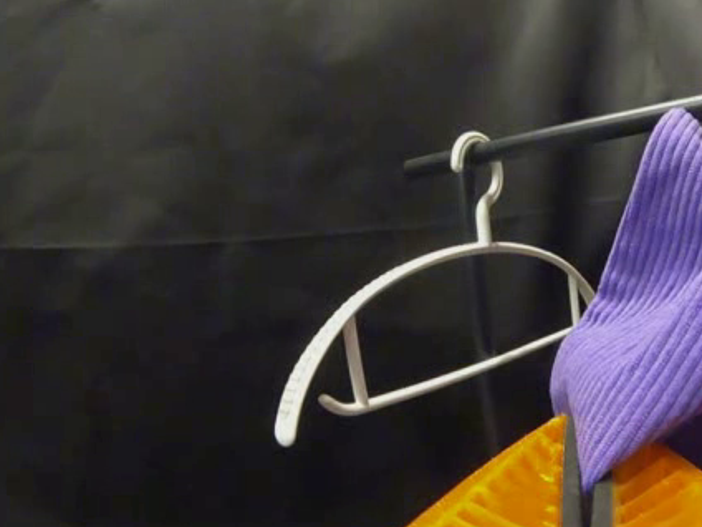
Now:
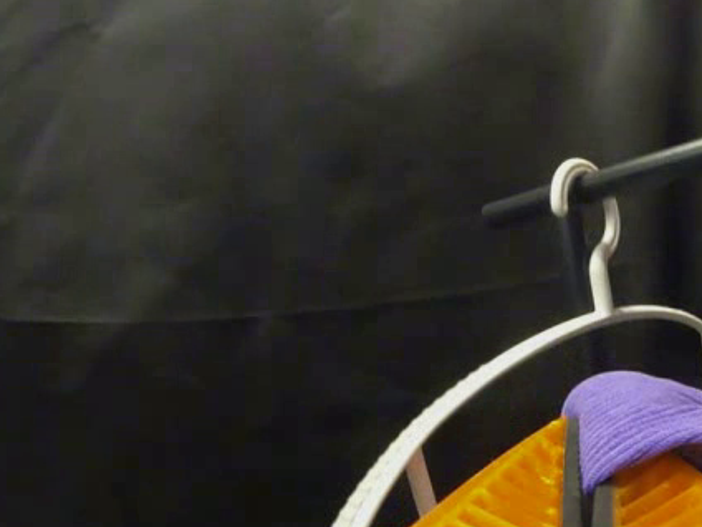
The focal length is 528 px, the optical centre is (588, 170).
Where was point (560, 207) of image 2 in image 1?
[458, 167]
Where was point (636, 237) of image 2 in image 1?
[528, 195]
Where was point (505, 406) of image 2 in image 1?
[412, 323]
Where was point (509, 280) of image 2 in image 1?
[424, 222]
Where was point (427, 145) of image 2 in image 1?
[364, 111]
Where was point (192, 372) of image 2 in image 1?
[173, 285]
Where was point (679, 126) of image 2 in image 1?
[576, 105]
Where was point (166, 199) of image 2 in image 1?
[159, 147]
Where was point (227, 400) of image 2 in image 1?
[199, 308]
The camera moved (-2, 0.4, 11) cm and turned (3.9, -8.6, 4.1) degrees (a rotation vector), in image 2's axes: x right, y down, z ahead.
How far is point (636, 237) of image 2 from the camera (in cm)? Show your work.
In image 1: (528, 195)
Lens distortion: too large to triangulate
Depth ≈ 51.5 cm
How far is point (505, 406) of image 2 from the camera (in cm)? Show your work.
In image 1: (412, 323)
Lens distortion: too large to triangulate
Depth ≈ 35.2 cm
